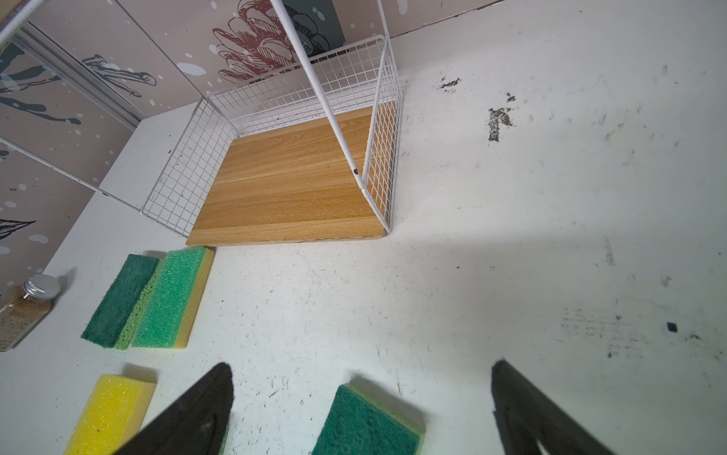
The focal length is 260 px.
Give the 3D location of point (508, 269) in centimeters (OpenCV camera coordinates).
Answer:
(12.4, 3.3, 22.5)

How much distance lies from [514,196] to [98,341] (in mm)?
520

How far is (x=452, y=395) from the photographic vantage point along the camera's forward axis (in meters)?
0.202

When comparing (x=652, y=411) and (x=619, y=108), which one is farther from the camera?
(x=619, y=108)

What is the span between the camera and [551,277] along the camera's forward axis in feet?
0.694

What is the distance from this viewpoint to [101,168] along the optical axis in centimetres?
65.9

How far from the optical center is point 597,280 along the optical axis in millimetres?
200

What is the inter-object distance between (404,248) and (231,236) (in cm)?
22.9

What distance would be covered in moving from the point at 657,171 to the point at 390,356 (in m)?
0.266

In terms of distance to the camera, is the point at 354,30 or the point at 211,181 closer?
the point at 211,181

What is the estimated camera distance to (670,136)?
0.225m

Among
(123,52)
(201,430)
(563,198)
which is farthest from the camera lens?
(123,52)

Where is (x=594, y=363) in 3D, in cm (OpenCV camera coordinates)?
(15.8, 8.7, 18.1)

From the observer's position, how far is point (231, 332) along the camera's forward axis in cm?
29.4

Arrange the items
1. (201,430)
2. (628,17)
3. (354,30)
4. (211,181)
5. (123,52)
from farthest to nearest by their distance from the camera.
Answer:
(123,52) → (354,30) → (211,181) → (628,17) → (201,430)

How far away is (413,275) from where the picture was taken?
0.251 metres

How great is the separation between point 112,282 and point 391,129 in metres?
0.447

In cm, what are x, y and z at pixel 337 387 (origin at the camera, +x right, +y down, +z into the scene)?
(-2.3, 13.2, 23.2)

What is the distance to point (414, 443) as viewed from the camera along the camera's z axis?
181 mm

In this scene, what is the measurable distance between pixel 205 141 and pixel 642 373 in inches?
25.34

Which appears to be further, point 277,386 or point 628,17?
point 628,17

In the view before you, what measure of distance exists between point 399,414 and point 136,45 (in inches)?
31.72

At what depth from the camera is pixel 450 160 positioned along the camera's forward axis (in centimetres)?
29.1
